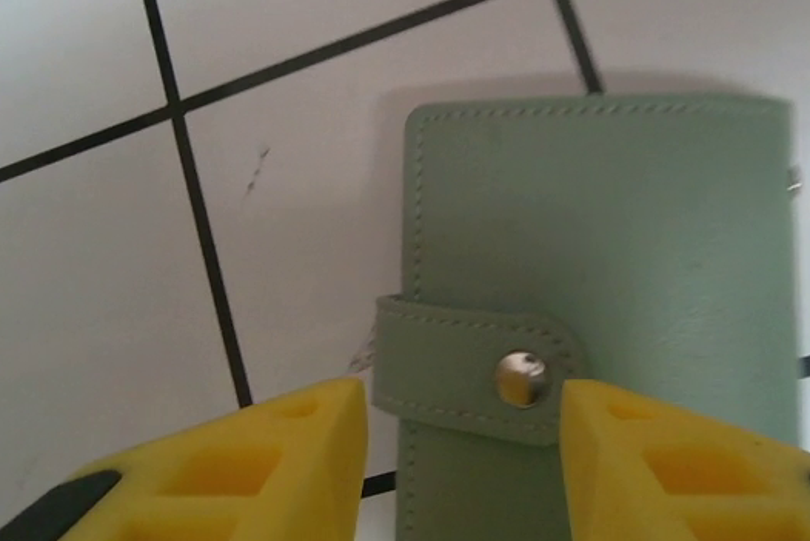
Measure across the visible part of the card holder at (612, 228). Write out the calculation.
True span ≈ 8.2 cm
Edges: (372, 328), (797, 317)
Apparent span = √((797 − 372)² + (328 − 317)²) = 425 px
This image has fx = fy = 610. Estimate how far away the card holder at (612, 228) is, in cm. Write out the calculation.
Distance from the camera = focal length × true span ÷ apparent span = 610 × 8.2 ÷ 425 = 11.8 cm
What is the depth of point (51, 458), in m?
0.149
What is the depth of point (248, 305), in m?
0.145
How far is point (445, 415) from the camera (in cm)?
11.3
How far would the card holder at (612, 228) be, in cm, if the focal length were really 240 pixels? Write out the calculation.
Distance from the camera = focal length × true span ÷ apparent span = 240 × 8.2 ÷ 425 = 4.6 cm
